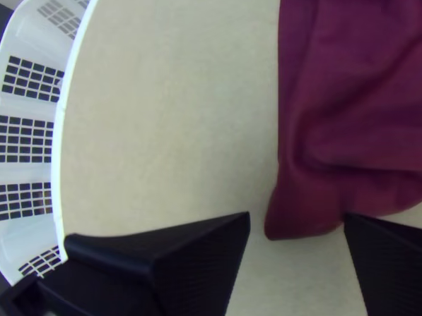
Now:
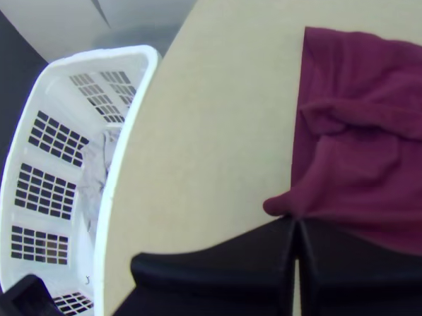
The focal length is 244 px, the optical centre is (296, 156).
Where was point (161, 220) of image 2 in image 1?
[111, 120]
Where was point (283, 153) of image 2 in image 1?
[267, 9]
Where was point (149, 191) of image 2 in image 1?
[99, 87]
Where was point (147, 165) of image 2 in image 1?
[99, 58]
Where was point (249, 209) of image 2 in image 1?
[219, 84]
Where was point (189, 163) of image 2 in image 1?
[145, 41]
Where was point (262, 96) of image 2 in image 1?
out of view
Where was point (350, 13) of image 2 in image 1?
out of view
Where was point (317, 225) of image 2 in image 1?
on the gripper
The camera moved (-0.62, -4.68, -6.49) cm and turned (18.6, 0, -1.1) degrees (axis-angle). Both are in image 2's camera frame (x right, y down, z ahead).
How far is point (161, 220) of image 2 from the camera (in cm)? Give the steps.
Match in image 1: (111, 120)
Lens distortion: too large to triangulate
Depth by eye ≈ 21.2 cm
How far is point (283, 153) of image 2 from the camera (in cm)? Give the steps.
Match in image 1: (267, 9)
Lens distortion: too large to triangulate
Depth by eye ≈ 23.4 cm
